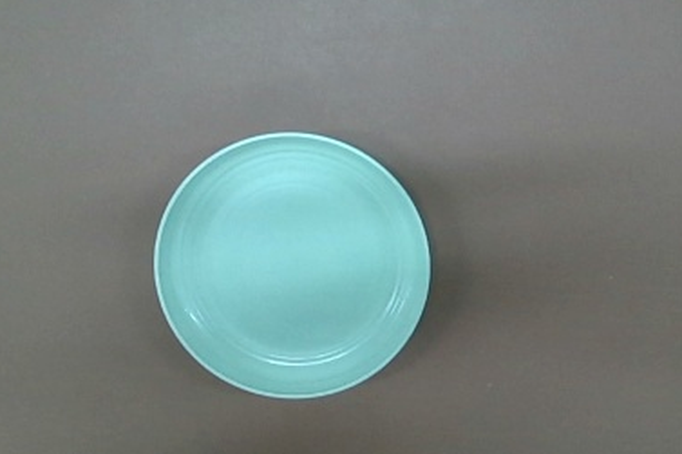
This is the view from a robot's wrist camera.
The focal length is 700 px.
Prompt: Wider than 0.4 m? I mean the green plate.
Response: no

Prompt: How far is the green plate from me, looking through this camera? Tell me briefly.
Response: Depth: 0.520 m.

